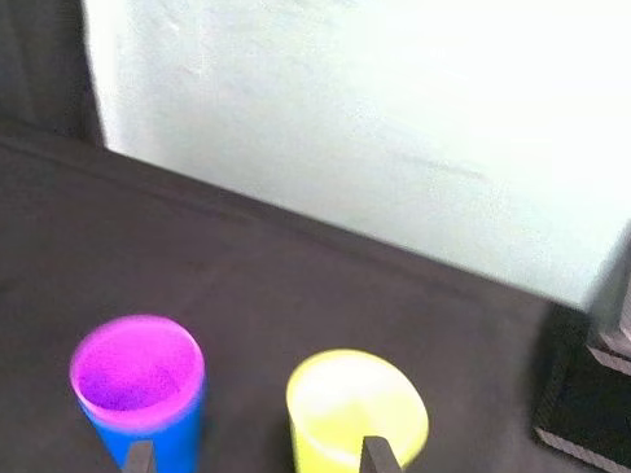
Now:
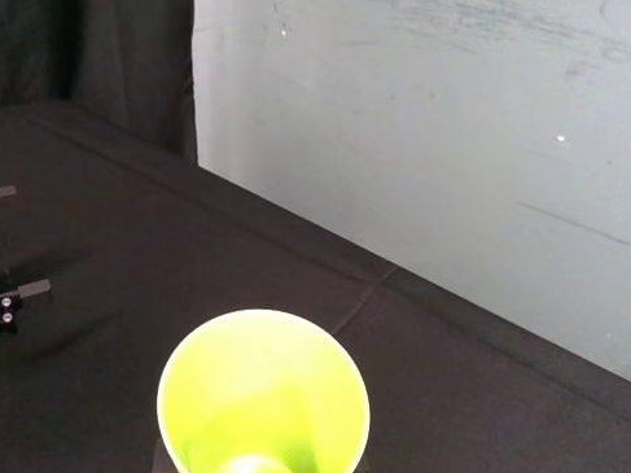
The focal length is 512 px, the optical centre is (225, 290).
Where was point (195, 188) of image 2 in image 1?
[98, 165]
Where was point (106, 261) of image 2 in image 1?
[16, 232]
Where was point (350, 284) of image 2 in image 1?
[241, 226]
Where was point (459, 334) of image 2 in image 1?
[336, 254]
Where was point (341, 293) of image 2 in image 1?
[233, 234]
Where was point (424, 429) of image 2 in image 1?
[306, 328]
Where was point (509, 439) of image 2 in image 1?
[378, 327]
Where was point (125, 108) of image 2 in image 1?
[31, 109]
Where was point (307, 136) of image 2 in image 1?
[208, 121]
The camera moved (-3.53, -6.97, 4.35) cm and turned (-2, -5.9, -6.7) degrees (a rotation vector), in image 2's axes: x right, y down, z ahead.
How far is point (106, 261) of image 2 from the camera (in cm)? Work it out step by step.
Match in image 1: (16, 232)
Lens distortion: small
Without the rotation = (16, 232) rotated by (2, 5.9, 6.7) degrees = (83, 196)
Shift in y = 196 − 261 = -65 px
Pixels from centre = 196 − 290 = -94 px
Depth = (focal length × move down − pixels from centre × move ahead) / shift = (512 × (-6.97) − (-94) × 4.35) / (-65) = (-3568.64 − (-408.9)) / (-65) = -3159.74 / (-65) = 48.6 cm
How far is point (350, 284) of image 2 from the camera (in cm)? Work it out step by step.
Match in image 1: (241, 226)
Lens distortion: small
Without the rotation = (241, 226) rotated by (2, 5.9, 6.7) degrees = (303, 213)
Shift in y = 213 − 284 = -71 px
Pixels from centre = 213 − 290 = -77 px
Depth = (focal length × move down − pixels from centre × move ahead) / shift = (512 × (-6.97) − (-77) × 4.35) / (-71) = (-3568.64 − (-334.95)) / (-71) = -3233.69 / (-71) = 45.5 cm
